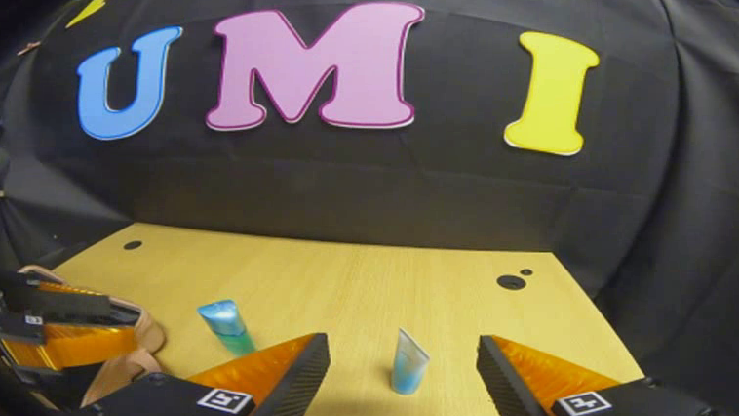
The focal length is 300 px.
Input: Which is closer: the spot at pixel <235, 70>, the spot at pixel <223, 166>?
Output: spot at pixel <235, 70>
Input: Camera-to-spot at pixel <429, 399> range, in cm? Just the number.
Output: 25
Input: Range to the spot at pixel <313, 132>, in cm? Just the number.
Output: 50
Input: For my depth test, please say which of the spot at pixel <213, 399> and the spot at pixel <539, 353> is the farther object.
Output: spot at pixel <539, 353>
